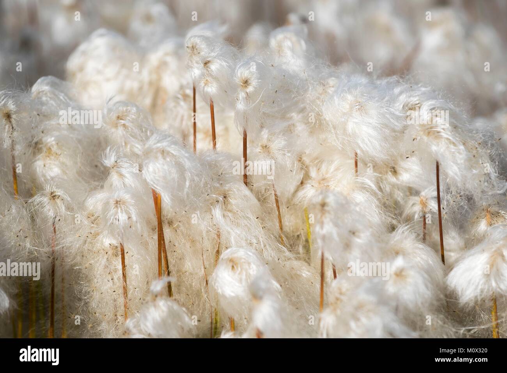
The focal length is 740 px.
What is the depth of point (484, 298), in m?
0.46
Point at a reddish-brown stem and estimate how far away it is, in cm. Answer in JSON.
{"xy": [52, 280], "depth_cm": 48.2}
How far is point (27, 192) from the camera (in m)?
0.52
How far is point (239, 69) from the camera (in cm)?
47.8
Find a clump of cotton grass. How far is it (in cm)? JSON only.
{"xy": [236, 281], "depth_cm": 42.8}
